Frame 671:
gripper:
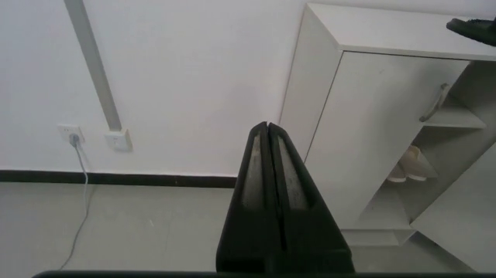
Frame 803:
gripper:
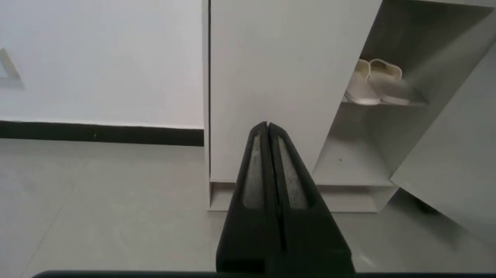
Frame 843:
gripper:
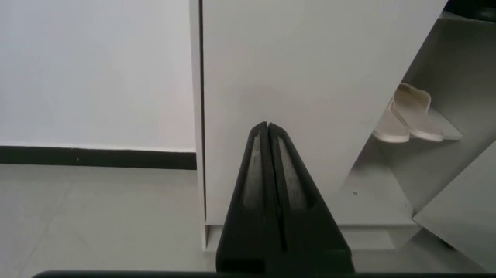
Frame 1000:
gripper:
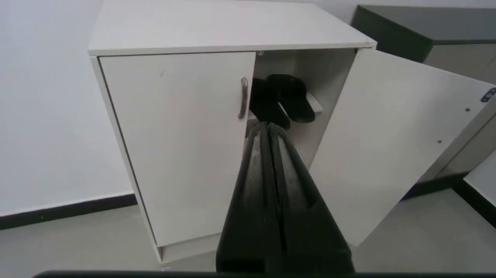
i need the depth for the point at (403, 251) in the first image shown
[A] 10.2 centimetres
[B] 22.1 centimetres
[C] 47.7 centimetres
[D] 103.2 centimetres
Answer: [D] 103.2 centimetres
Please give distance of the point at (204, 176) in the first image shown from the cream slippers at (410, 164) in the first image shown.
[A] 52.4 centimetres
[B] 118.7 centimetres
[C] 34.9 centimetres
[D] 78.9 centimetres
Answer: [D] 78.9 centimetres
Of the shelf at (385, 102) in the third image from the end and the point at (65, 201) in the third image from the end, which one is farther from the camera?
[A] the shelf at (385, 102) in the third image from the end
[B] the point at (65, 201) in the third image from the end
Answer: [B] the point at (65, 201) in the third image from the end
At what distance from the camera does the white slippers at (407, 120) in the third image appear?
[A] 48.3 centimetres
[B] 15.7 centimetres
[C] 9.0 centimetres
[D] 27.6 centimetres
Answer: [A] 48.3 centimetres
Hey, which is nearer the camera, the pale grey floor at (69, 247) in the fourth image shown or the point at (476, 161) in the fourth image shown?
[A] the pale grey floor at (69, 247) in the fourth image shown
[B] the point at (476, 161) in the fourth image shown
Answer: [A] the pale grey floor at (69, 247) in the fourth image shown
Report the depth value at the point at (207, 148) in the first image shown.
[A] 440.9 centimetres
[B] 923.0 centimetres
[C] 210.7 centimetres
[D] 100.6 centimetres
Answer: [D] 100.6 centimetres
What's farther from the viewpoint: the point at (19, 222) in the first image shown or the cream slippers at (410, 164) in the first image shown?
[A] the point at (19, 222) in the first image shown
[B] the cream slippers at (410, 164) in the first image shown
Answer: [A] the point at (19, 222) in the first image shown
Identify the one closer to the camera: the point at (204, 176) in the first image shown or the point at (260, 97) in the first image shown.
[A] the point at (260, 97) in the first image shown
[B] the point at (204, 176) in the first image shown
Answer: [A] the point at (260, 97) in the first image shown
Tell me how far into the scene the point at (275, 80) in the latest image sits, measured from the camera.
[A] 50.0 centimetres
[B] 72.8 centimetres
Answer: [B] 72.8 centimetres
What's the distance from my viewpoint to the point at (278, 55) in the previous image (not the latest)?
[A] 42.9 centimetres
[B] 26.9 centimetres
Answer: [B] 26.9 centimetres
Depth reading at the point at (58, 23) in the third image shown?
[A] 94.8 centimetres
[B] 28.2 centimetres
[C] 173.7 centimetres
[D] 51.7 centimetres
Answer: [D] 51.7 centimetres
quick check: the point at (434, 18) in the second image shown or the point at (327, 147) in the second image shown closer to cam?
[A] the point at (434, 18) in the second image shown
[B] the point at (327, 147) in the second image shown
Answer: [A] the point at (434, 18) in the second image shown
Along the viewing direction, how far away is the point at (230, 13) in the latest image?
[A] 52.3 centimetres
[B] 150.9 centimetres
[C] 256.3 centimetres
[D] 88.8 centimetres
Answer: [A] 52.3 centimetres
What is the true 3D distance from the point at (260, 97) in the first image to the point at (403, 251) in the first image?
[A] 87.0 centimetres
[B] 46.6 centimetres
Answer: [A] 87.0 centimetres
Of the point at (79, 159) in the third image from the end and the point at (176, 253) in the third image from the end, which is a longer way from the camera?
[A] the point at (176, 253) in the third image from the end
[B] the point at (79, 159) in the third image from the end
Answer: [B] the point at (79, 159) in the third image from the end
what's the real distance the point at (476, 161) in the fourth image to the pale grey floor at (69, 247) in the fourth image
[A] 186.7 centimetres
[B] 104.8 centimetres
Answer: [A] 186.7 centimetres
